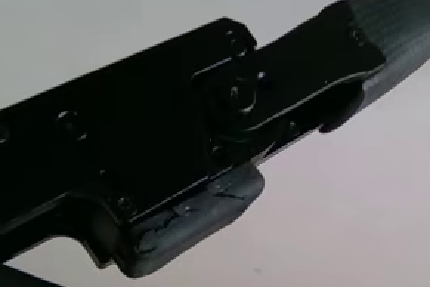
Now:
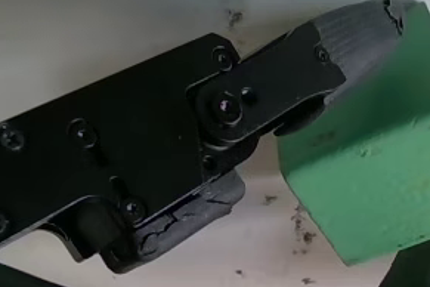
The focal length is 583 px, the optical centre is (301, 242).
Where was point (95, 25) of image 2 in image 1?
out of view
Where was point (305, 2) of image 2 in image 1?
out of view
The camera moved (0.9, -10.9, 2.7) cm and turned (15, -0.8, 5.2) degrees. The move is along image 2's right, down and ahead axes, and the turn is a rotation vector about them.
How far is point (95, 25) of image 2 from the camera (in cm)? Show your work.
In image 1: out of view, so can't triangulate
Depth ≈ 16.5 cm
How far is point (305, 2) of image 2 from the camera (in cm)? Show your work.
In image 1: out of view, so can't triangulate
Depth ≈ 16.2 cm
